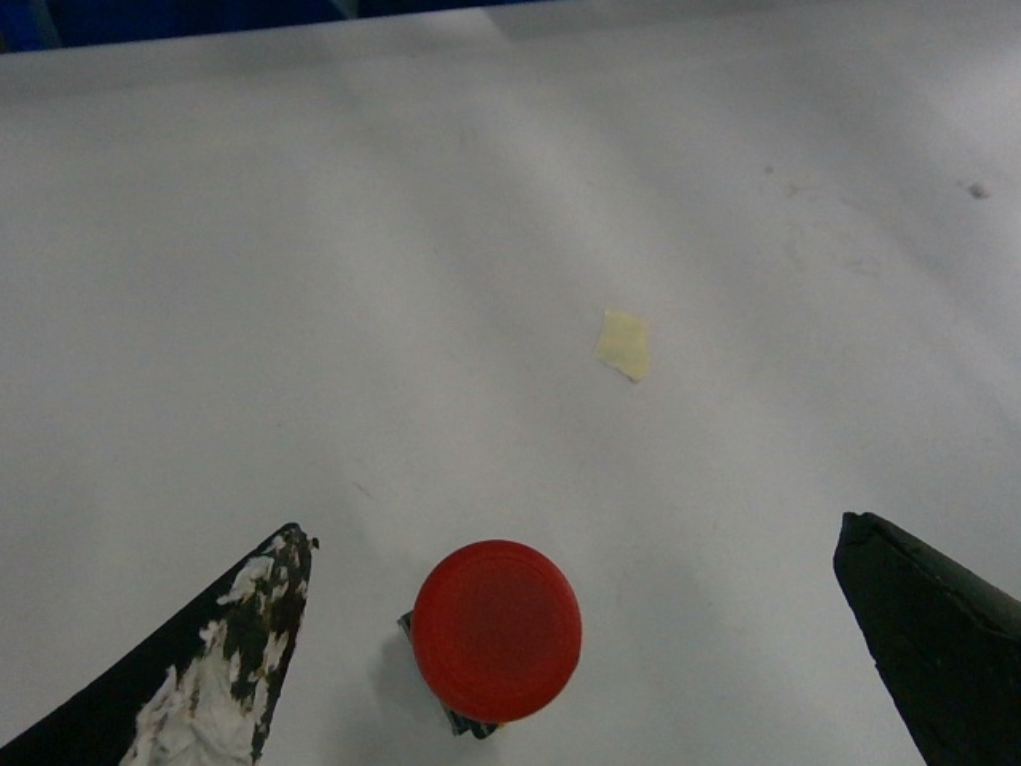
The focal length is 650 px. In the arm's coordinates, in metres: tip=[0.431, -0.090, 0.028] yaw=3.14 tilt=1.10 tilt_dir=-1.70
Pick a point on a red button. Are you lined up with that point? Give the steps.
Red button: pixel (498, 618)
Going straight down, the gripper lands at: (519, 615)
Error right in the picture ≈ -0.005 m
Error up in the picture ≈ 0.000 m
Picture right, in the arm's axes = (cos(yaw), sin(yaw)) = (cos(3.14), sin(3.14)) = (-1.000, 0.002)
Picture up, in the arm's axes = (-sin(yaw), cos(yaw)) = (-0.002, -1.000)
Move = error right × picture right + error up × picture up = -0.005 × (-1.000, 0.002) + 0.000 × (-0.002, -1.000) = (0.005, 0.000) m
Goal = tip + move = (0.431, -0.090) + (0.005, 0.000) = (0.436, -0.090) m
Length of the move = √(0.005² + 0.000²) = 0.005 m
Lined up (within 0.02 m)? 0.005 < 0.02, so yes
